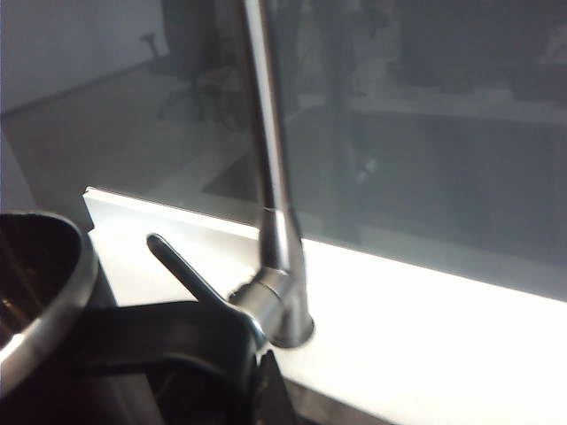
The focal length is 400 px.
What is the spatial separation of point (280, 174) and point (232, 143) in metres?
0.110

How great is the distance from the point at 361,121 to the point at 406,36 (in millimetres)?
70

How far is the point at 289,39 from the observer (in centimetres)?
31.3

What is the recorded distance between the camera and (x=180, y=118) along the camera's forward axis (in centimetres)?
40.4

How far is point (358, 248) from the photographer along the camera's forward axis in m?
0.392

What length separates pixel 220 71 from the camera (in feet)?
1.160

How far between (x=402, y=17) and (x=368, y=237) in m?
0.188

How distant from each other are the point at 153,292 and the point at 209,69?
0.245m

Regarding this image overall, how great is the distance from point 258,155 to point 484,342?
0.257 m

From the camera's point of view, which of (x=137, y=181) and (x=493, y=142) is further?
(x=137, y=181)

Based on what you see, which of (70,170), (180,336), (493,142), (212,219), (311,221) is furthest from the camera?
(70,170)

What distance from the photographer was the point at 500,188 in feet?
0.990

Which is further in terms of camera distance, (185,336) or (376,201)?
(376,201)

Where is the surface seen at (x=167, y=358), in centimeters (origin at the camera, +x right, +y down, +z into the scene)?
(-2.2, 2.7, 7.4)

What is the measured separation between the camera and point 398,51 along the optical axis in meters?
0.285

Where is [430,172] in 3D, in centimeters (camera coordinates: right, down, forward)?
(11.2, -3.1, 32.0)

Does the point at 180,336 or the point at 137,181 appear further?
the point at 137,181

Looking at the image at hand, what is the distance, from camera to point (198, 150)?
0.416 metres

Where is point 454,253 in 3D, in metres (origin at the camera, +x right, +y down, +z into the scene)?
(0.143, 0.036, 0.347)

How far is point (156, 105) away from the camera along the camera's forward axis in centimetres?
40.9

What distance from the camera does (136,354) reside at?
75mm

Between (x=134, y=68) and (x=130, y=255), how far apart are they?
227 mm

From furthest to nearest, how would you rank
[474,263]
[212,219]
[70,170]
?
[70,170]
[212,219]
[474,263]
